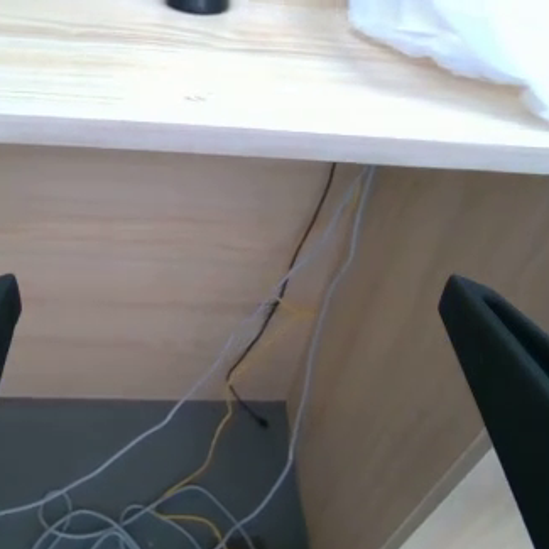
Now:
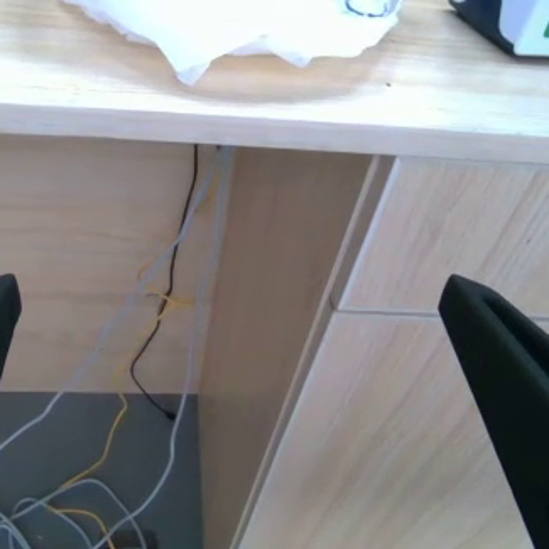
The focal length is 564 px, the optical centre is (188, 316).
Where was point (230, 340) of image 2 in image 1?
[370, 350]
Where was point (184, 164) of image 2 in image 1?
[317, 181]
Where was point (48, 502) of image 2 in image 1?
[154, 509]
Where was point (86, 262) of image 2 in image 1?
[205, 272]
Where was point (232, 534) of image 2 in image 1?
[384, 541]
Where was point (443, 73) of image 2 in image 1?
out of view
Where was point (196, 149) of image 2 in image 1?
[337, 163]
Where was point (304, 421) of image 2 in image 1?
hidden
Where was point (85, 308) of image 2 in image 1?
[194, 317]
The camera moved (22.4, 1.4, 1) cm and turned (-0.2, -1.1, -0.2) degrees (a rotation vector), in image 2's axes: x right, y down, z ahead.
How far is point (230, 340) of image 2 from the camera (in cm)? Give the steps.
In image 1: (370, 350)
Lens distortion: small
With the camera's turn undone = (370, 350) rotated by (0.2, 1.1, 0.2) degrees = (382, 349)
Shift in x = 382 - 230 = 152 px
Pixels from centre = 382 - 188 = 194 px
Depth = (focal length * move right - pixels from centre * move ahead) / shift = (564 * 22.4 - 194 * 1) / 152 = (12633.6 - 194) / 152 = 12439.6 / 152 = 81.8 cm
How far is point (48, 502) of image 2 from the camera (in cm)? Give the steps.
In image 1: (154, 509)
Lens distortion: small
With the camera's turn undone = (154, 509) rotated by (0.2, 1.1, 0.2) degrees = (164, 507)
Shift in x = 164 - 48 = 116 px
Pixels from centre = 164 - 188 = -24 px
Depth = (focal length * move right - pixels from centre * move ahead) / shift = (564 * 22.4 - (-24) * 1) / 116 = (12633.6 - (-24)) / 116 = 12657.6 / 116 = 109.1 cm
